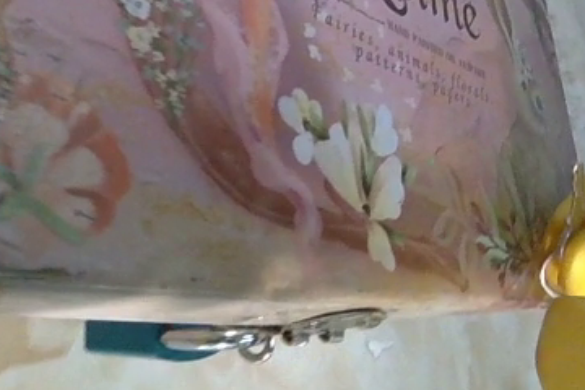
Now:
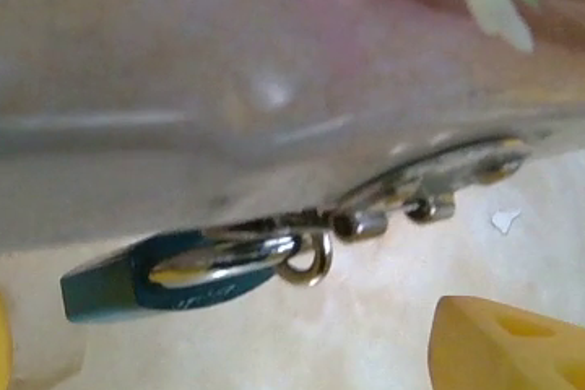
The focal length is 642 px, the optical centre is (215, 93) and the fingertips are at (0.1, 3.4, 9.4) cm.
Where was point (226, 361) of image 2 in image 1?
[161, 385]
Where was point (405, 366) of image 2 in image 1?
out of view
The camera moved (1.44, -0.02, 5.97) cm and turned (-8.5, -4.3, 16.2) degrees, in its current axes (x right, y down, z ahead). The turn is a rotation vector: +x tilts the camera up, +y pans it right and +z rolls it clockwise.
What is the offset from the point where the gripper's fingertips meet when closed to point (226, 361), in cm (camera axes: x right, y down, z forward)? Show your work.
Same point in image 1: (161, 385)
Lens distortion: small
Corrected for the turn = (161, 385) rotated by (8.5, 4.3, -16.2) degrees = (277, 275)
Disparity in y = 275 − 361 = -86 px
Pixels from centre = 275 − 93 = 182 px
Depth = (focal length × move down − pixels from centre × move ahead) / disparity = (642 × (-0.02) − 182 × 5.97) / (-86) = (-12.84 − 1086.54) / (-86) = -1099.38 / (-86) = 12.8 cm
Right of the camera = (x − centre x) × depth / focal length = (226 − 215) × 12.8 / 642 = 0.2 cm
Down from the camera = (y − centre y) × depth / focal length = (361 − 93) × 12.8 / 642 = 5.3 cm
Offset = (right, down, depth) − fingertips = (0.2, 5.3, 12.8) − (0.1, 3.4, 9.4) = (0.1, 1.9, 3.4) cm
Is that point where the fingertips would close? no
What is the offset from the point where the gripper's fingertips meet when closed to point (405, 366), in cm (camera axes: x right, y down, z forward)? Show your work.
Same point in image 1: out of view, so can't triangulate
Depth ≈ 14.9 cm
Right of the camera = (x − centre x) × depth / focal length = (405 − 215) × 14.9 / 642 = 4.4 cm
Down from the camera = (y − centre y) × depth / focal length = (366 − 93) × 14.9 / 642 = 6.3 cm
Offset = (right, down, depth) − fingertips = (4.4, 6.3, 14.9) − (0.1, 3.4, 9.4) = (4.3, 2.9, 5.5) cm
Is that point where the fingertips would close? no
